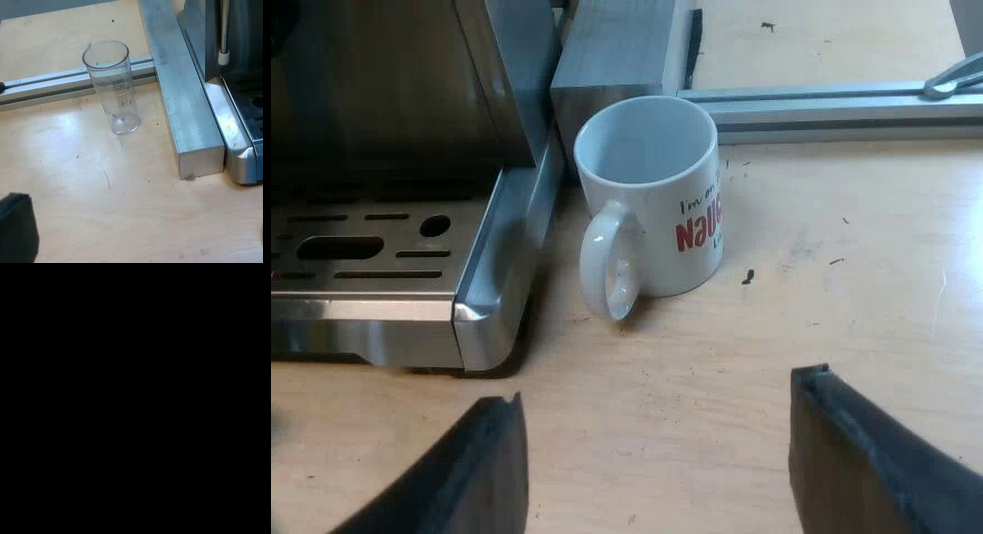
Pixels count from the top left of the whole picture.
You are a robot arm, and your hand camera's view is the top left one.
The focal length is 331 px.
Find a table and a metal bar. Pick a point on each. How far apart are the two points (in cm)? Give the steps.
Table: pixel (90, 192), depth ≈ 39.3 cm
Metal bar: pixel (189, 109), depth ≈ 39.2 cm
Gap across the image ≈ 15.2 cm
Depth gap = 39.3 - 39.2 = 0.1 cm
Distance = √(gap across the image² + depth gap²) = √(15.2² + 0.1²) = 15.2 cm
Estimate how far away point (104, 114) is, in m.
0.476
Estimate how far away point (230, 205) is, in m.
0.363
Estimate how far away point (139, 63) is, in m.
0.503
